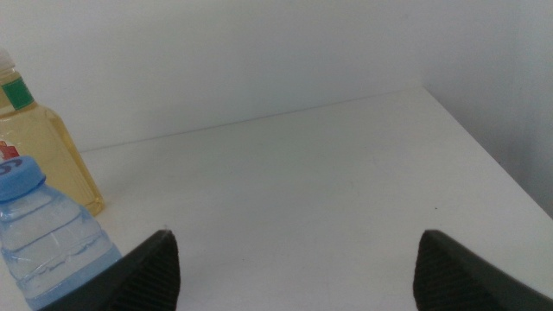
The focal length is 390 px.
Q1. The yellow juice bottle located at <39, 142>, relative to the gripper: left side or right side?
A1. left

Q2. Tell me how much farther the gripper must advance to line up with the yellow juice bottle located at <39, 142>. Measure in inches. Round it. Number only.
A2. 11

